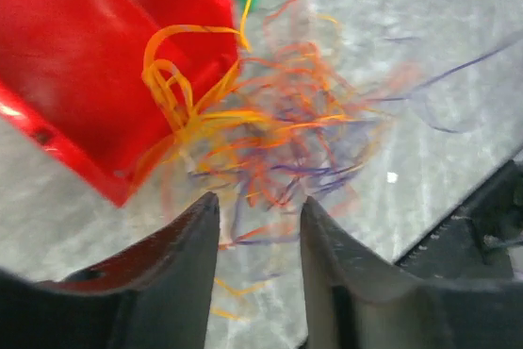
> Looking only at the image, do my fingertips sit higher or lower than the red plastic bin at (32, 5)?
lower
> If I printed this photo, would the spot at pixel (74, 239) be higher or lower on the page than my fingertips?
lower
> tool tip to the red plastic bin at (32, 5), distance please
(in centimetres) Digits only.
19.4
